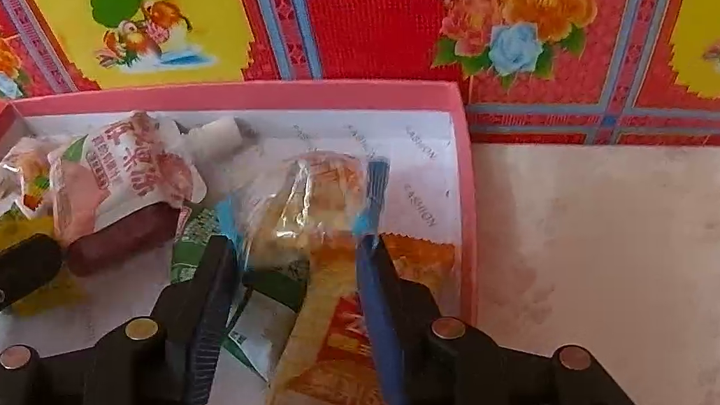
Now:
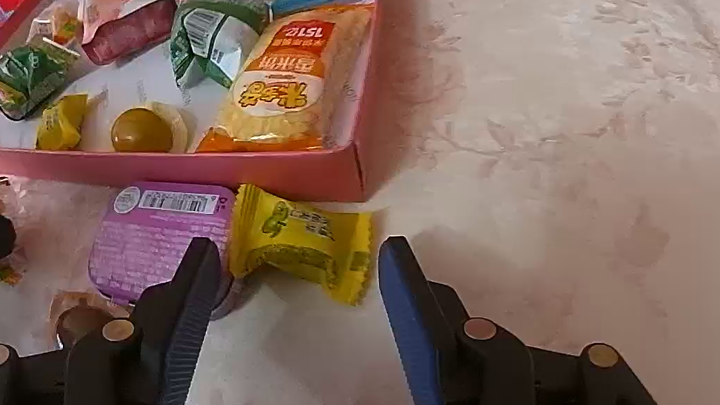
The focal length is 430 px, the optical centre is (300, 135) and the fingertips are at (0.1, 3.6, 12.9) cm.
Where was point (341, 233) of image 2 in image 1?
out of view
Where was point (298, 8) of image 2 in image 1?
[351, 252]
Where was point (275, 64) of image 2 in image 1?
[335, 391]
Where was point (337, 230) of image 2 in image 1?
out of view
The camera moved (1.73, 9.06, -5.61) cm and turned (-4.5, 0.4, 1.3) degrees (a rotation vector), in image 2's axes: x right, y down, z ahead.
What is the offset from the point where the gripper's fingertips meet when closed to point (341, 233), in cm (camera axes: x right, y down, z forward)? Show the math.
Same point in image 1: out of view, so can't triangulate
Estimated depth ≈ 13.2 cm
Right of the camera = (x - centre x) · depth / focal length = (341 - 300) · 13.2 / 430 = 1.3 cm
Down from the camera = (y - centre y) · depth / focal length = (233 - 135) · 13.2 / 430 = 3.0 cm
Offset = (right, down, depth) - fingertips = (1.3, 3.0, 13.2) - (0.1, 3.6, 12.9) = (1.2, -0.6, 0.3) cm
Would the fingertips close on that exact spot? yes
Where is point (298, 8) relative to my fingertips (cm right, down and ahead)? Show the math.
Same point in image 1: (351, 252)
Lens distortion: small
With the camera's turn undone = (351, 252) rotated by (4.5, -0.4, -1.3) degrees = (349, 215)
Shift in y = 215 - 8 = 207 px
Pixels from centre = 215 - 135 = 80 px
Depth = (focal length · move down - pixels from centre · move ahead) / shift = (430 · 9.06 - 80 · (-5.61)) / 207 = (3895.8 - (-448.8)) / 207 = 4344.6 / 207 = 21.0 cm
Right of the camera ≈ -0.1 cm
Down from the camera ≈ -6.4 cm
Offset = (right, down, depth) - fingertips = (-0.1, -6.4, 21.0) - (0.1, 3.6, 12.9) = (-0.2, -10.0, 8.1) cm
Would the fingertips close on that exact spot? no
